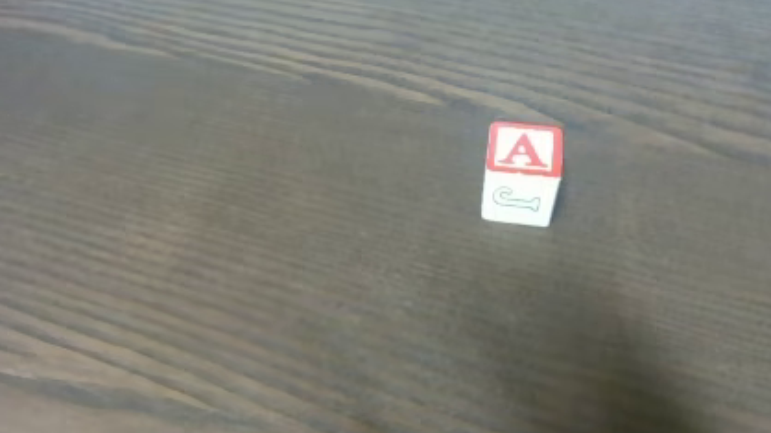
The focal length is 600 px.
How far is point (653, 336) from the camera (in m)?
0.229
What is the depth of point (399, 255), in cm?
25.2
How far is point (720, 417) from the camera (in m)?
0.209
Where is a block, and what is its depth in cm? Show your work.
Location: (524, 150)
Edge pixels: (517, 224), (528, 125)
Size in the image = √((528 - 517)² + (224 - 125)²) = 100 px
True size ≈ 4.1 cm
Distance = focal length · true size / size in the image = 600 · 4.1 / 100 = 24.6 cm
